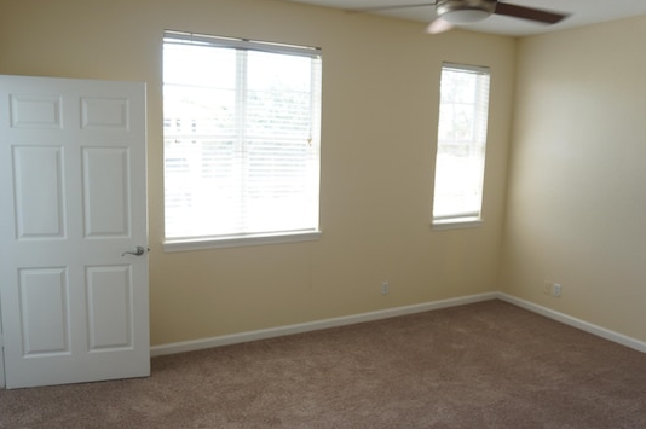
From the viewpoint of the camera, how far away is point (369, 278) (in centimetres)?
475

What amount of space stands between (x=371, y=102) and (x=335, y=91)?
0.40 meters

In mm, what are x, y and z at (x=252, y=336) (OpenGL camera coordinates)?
(-601, -1033, -4197)

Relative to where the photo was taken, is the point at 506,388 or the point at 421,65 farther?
the point at 421,65

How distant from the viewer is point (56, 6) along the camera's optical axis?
321 cm

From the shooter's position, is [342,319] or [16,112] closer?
[16,112]

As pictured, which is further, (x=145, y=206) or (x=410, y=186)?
(x=410, y=186)

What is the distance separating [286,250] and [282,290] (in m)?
0.35

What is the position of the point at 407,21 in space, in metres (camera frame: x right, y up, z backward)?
(0.77, 1.78, -4.55)

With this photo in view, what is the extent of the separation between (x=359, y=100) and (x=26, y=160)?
2.68m

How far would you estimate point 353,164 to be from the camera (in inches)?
176

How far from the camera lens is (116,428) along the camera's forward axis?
2859 mm

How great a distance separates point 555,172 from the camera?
4931 mm

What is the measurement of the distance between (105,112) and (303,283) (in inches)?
85.1

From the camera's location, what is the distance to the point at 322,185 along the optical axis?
14.2 ft

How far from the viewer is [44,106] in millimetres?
3034

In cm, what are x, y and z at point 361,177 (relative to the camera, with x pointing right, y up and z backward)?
(35, 34, -454)

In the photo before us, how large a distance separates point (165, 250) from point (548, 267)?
12.2ft

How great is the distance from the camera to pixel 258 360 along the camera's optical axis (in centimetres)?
382

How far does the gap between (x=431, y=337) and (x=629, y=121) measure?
2.50 meters

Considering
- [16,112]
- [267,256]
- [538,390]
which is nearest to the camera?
[16,112]

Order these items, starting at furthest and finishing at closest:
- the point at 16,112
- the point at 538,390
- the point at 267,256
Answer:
the point at 267,256
the point at 538,390
the point at 16,112

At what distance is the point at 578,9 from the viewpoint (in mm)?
4033
